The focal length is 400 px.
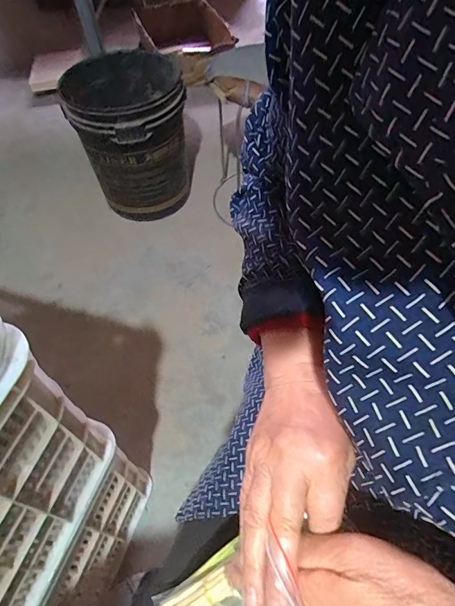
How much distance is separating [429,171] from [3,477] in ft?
1.573

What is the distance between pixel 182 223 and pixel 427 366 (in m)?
1.227

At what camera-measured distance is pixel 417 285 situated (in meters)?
0.187

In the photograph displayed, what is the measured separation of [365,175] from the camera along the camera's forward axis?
0.199m

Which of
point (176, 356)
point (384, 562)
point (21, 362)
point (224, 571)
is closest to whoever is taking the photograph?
point (384, 562)

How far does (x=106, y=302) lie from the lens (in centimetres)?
114.2

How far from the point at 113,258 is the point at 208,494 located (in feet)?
4.236

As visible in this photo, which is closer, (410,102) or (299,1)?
(410,102)

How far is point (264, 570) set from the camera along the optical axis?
0.241 m

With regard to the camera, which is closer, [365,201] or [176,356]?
[365,201]

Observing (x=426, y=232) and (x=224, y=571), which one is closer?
(x=426, y=232)

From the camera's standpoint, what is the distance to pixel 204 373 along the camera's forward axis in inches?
40.95

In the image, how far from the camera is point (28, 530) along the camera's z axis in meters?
0.499

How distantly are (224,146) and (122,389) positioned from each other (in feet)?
3.160

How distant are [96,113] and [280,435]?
1.081 meters

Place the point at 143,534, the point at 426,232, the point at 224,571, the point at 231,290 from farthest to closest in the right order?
the point at 231,290
the point at 143,534
the point at 224,571
the point at 426,232

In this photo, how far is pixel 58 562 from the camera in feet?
1.907

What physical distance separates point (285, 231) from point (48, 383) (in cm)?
33.8

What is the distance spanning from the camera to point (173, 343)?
109.7cm

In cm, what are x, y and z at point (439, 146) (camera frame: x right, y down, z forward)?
(8.2, -6.1, 15.5)

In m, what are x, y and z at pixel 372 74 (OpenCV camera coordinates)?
(0.065, -0.102, 0.178)

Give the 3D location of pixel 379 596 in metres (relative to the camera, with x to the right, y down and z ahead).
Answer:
(0.079, 0.153, 0.207)

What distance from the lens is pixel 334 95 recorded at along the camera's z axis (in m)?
0.201
